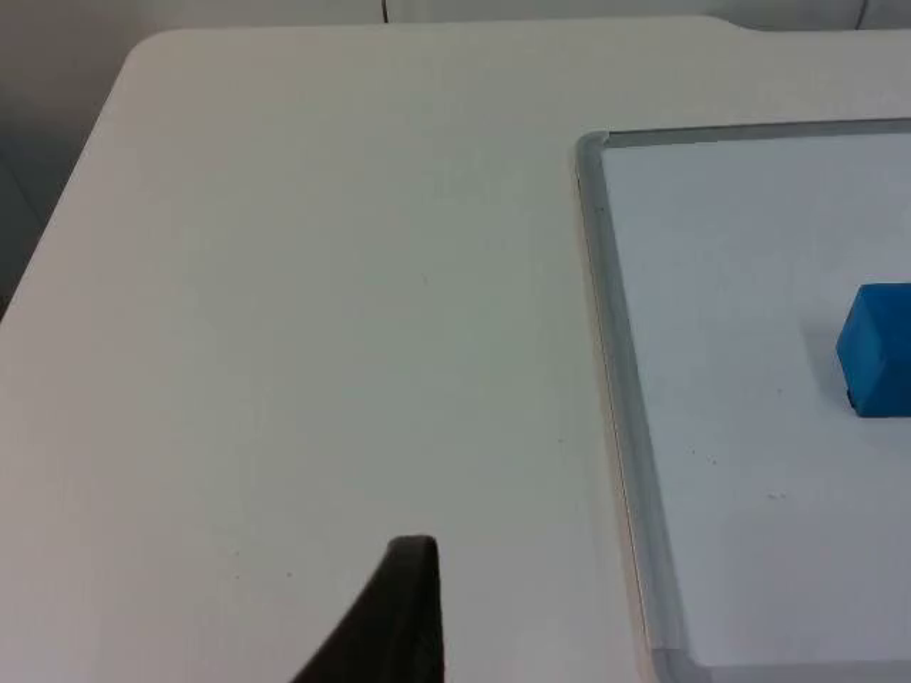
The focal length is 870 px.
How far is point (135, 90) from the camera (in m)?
0.672
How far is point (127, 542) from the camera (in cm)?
41.9
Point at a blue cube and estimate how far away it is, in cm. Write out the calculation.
Pixel: (874, 349)
Edges: (873, 283), (873, 417)
Size in pixels = 417 - 283 = 134 px
True size ~ 6.7 cm
Depth = focal length * true size / size in pixels = 870 * 6.7 / 134 = 43.5 cm
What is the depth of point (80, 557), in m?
0.415
